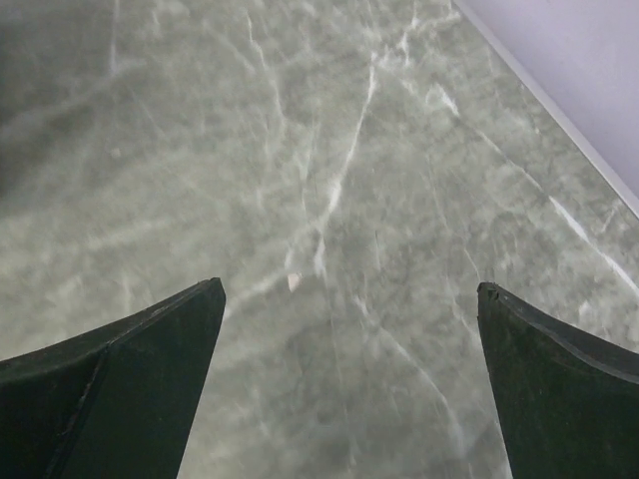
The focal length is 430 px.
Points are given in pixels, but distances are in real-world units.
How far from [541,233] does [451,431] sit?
0.390ft

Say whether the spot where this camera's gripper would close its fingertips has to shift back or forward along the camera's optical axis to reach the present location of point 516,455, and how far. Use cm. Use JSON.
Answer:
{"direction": "back", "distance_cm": 4.2}

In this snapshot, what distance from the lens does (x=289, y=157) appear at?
0.260 meters

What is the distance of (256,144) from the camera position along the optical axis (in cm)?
26.6

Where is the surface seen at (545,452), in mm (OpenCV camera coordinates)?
(49, 46, 89)

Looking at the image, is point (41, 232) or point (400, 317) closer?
point (400, 317)

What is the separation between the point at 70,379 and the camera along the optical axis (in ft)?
0.257

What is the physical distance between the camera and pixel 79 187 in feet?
0.828

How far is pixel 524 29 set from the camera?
1.073 feet

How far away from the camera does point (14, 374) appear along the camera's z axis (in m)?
0.075

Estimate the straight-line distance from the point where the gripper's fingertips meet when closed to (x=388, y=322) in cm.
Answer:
6.7

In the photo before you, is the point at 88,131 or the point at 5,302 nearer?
the point at 5,302

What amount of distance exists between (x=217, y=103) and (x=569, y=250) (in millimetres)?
229

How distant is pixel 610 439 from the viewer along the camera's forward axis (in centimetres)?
6.4

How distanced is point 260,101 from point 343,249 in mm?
121

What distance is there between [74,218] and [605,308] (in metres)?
0.281

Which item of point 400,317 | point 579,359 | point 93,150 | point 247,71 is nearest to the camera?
point 579,359

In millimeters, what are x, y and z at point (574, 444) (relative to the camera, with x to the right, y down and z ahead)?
(48, 38, 76)

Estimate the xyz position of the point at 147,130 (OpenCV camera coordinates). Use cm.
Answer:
(-10.3, -6.6, 27.3)

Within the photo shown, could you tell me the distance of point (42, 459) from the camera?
0.239ft

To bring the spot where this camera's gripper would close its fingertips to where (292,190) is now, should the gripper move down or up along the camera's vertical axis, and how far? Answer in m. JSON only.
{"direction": "up", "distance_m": 0.046}

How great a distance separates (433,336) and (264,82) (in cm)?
19.8

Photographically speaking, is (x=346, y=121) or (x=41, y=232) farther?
(x=346, y=121)

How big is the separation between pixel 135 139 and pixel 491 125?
0.221m

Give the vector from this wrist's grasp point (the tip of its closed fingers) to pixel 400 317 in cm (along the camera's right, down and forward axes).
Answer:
(3.0, 2.0, 5.9)

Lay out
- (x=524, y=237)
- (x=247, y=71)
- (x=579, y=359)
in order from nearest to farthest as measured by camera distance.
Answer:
(x=579, y=359), (x=524, y=237), (x=247, y=71)

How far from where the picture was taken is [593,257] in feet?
0.723
